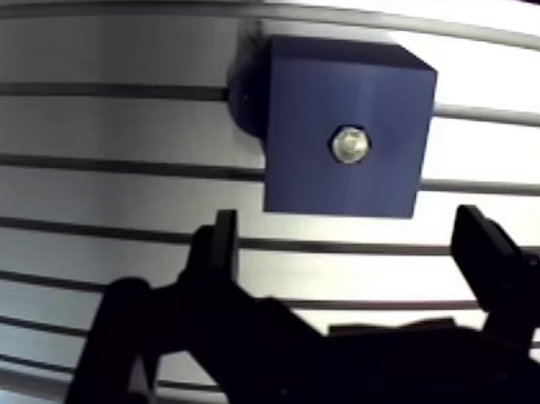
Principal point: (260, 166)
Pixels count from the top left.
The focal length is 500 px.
I need the 3D location of the metal bolt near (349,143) in the camera's coordinate frame (x right, y down, z forward). What is it in centimeters?
(3.9, -1.0, 21.8)
